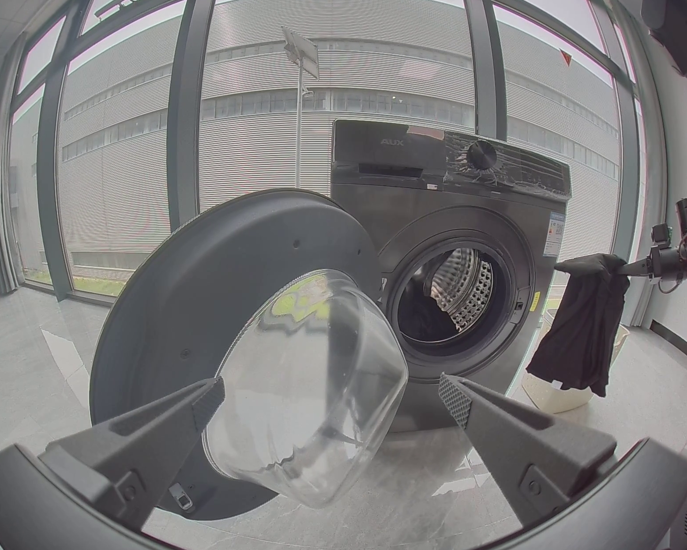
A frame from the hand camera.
The image puts pixel [493, 379] at a depth of 0.59 meters.
The difference in camera distance, pixel [447, 239] minus pixel [184, 341], is 0.33 meters.
Pixel [174, 288] sits 0.12 meters from the camera.
Weighing pixel [504, 157] against pixel [289, 160] for camera distance, the nearer is pixel [504, 157].
Along the camera's viewing axis, pixel [232, 381] is 0.17 meters out.
